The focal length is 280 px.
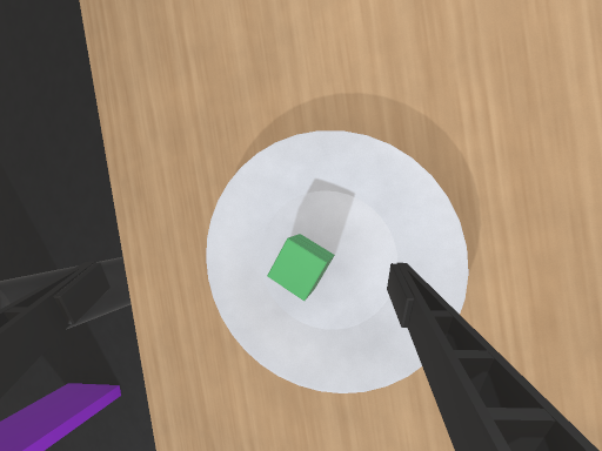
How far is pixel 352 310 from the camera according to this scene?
227mm

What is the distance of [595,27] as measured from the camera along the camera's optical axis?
0.174 metres

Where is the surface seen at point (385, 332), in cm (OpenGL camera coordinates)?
(6.5, -8.3, -21.5)

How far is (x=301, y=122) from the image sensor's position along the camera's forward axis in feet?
0.762

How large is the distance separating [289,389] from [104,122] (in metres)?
0.327

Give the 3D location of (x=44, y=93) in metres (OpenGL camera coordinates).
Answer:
(-1.151, 0.593, -1.250)

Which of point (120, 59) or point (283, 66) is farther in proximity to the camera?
point (120, 59)

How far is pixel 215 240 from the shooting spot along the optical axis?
0.243m

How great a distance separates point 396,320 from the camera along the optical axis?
212mm

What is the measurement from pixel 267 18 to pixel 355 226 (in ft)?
0.622

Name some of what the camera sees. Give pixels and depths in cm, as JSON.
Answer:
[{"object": "block", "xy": [300, 266], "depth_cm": 20.1}, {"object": "plate", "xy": [363, 234], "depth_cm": 22.0}]

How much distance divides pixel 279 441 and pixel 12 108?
1.868 m

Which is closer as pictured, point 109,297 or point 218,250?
point 218,250

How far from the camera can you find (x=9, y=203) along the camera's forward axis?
53.91 inches

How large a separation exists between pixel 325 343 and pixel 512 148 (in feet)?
0.654

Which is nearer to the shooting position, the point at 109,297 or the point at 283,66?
the point at 283,66

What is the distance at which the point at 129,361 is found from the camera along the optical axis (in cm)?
121.1

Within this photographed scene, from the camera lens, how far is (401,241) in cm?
21.0
